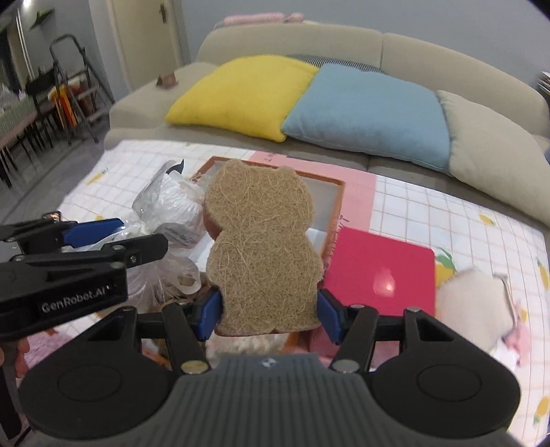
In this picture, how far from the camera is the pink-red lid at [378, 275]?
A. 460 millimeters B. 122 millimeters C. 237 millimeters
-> C
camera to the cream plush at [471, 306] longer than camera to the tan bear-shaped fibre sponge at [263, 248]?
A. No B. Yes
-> B
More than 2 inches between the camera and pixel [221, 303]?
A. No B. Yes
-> B
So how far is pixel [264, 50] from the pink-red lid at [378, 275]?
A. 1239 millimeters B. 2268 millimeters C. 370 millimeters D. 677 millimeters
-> A
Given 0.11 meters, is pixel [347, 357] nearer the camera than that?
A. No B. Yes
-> B
